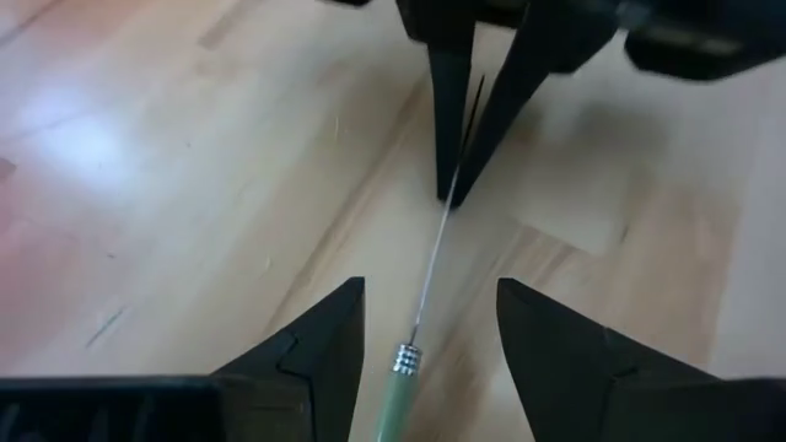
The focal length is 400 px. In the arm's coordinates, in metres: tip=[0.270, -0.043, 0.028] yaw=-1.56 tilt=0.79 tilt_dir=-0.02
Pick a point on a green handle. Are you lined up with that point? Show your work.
Green handle: pixel (399, 391)
Spot straight below the gripper: (422, 322)
Offset right in the picture ≈ -0.008 m
Offset up in the picture ≈ -0.023 m
Picture right, in the arm's axes = (cos(yaw), sin(yaw)) = (cos(-1.56), sin(-1.56)) = (0.011, -1.000)
Picture up, in the arm's axes = (-sin(yaw), cos(yaw)) = (1.000, 0.011)
Move = offset right × picture right + offset up × picture up = -0.008 × (0.011, -1.000) + (-0.023) × (1.000, 0.011) = (-0.023, 0.008) m
Goal = tip + move = (0.270, -0.043) + (-0.023, 0.008) = (0.247, -0.035) m
Length of the move = √((-0.023)² + 0.008²) = 0.024 m
Lined up (within 0.02 m)? 0.024 ≥ 0.02, so no
